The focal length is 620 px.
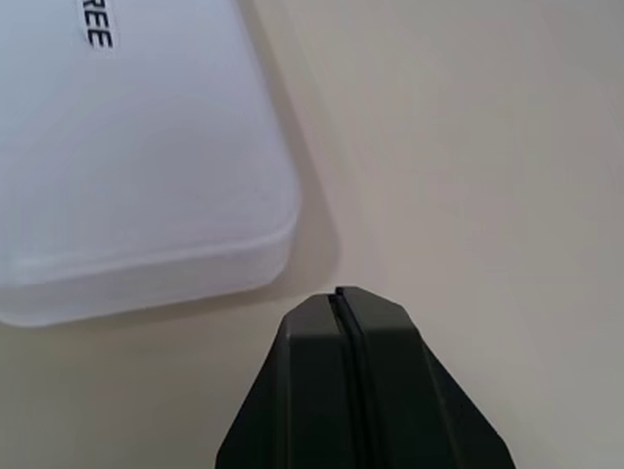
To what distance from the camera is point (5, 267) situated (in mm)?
112

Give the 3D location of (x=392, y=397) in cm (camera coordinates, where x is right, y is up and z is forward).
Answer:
(0.8, -1.7, 6.5)

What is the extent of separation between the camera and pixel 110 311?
0.411 ft

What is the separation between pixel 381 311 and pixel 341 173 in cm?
9.4

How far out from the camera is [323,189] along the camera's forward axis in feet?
0.54

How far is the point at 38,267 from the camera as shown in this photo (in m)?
0.11

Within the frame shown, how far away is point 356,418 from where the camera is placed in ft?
0.21

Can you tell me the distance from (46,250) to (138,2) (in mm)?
62

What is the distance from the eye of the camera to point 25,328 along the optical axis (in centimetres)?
12.7

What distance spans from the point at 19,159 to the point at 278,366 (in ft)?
0.24

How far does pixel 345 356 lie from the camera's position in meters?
0.07

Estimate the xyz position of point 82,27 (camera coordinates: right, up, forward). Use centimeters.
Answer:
(-5.0, 4.5, 13.6)

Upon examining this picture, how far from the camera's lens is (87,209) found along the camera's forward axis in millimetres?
115

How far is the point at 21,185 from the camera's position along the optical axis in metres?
0.11

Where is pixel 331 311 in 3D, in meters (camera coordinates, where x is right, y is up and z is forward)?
(0.003, -0.010, 0.083)
